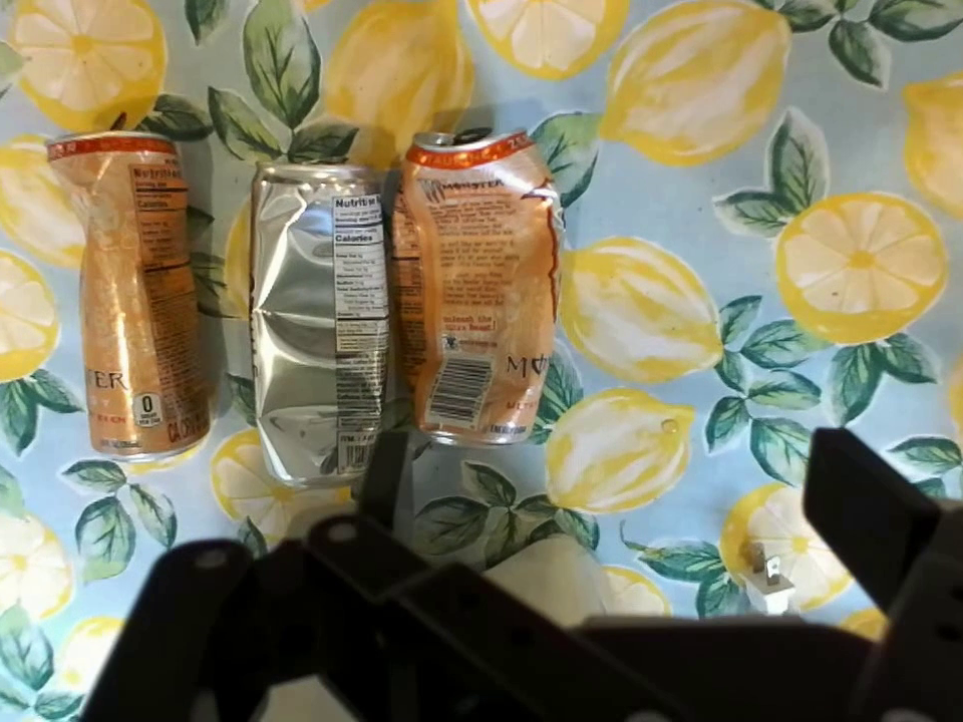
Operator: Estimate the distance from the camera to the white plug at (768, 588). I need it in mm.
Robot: 391
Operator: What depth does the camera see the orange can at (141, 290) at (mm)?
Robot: 340
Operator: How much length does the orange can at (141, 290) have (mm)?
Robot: 152
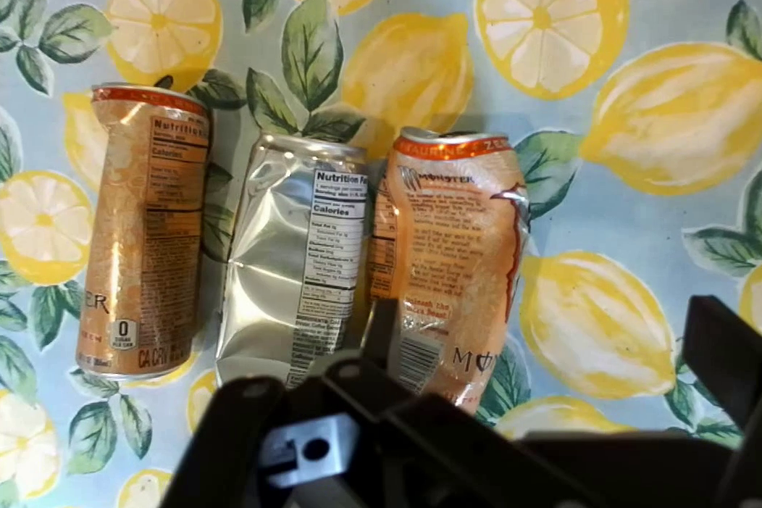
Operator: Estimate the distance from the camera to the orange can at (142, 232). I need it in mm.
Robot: 274
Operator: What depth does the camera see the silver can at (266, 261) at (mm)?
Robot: 263
